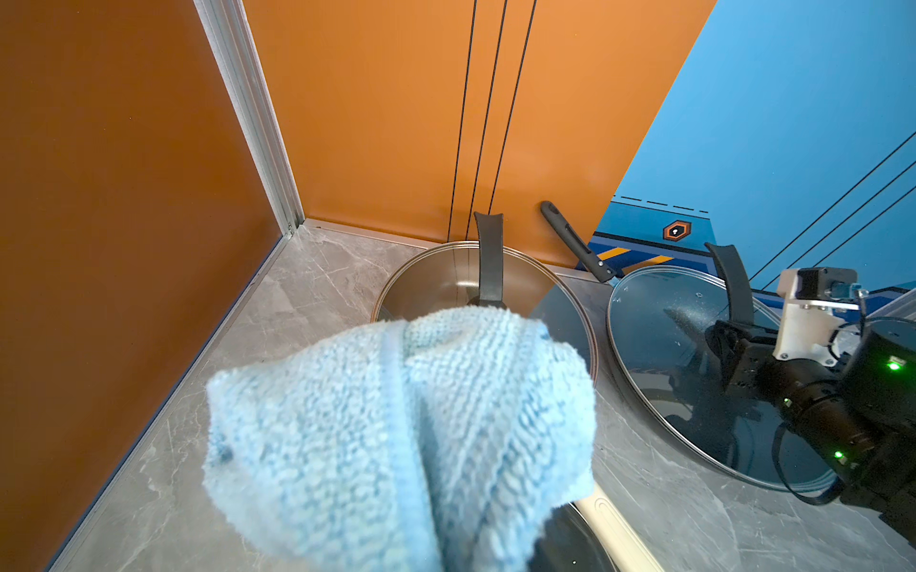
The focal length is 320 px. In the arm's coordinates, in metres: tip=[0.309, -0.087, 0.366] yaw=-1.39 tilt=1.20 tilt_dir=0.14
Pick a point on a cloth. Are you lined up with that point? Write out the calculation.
Cloth: pixel (402, 447)
Where the gripper would land if it went straight down: (408, 554)
Error right in the picture ≈ -0.013 m
Error up in the picture ≈ -0.007 m (measured in the arm's xy plane; from this camera angle, the point appears above the landing spot)
Picture right, in the arm's axes = (cos(yaw), sin(yaw)) = (cos(-1.39), sin(-1.39)) = (0.180, -0.984)
Picture up, in the arm's axes = (-sin(yaw), cos(yaw)) = (0.984, 0.180)
Move = error right × picture right + error up × picture up = -0.013 × (0.180, -0.984) + (-0.007) × (0.984, 0.180) = (-0.009, 0.012) m
Target = tip + move = (0.309, -0.087) + (-0.009, 0.012) = (0.300, -0.075) m
Distance to move = √((-0.009)² + 0.012²) = 0.015 m
Lined up (within 0.02 m)? 0.015 < 0.02, so yes
